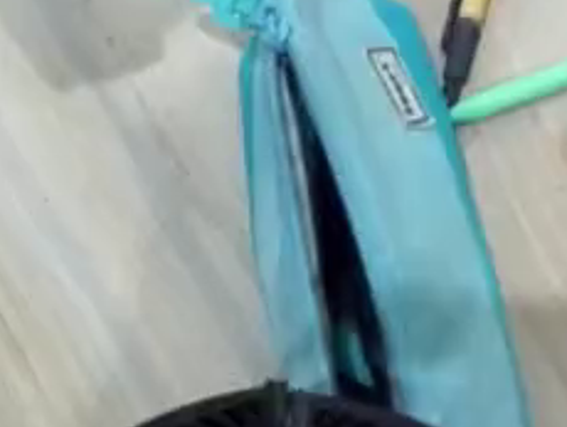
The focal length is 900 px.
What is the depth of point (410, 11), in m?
0.363
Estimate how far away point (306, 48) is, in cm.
29.3
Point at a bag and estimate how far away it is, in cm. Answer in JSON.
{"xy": [371, 220], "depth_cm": 29.1}
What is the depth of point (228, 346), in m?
0.400
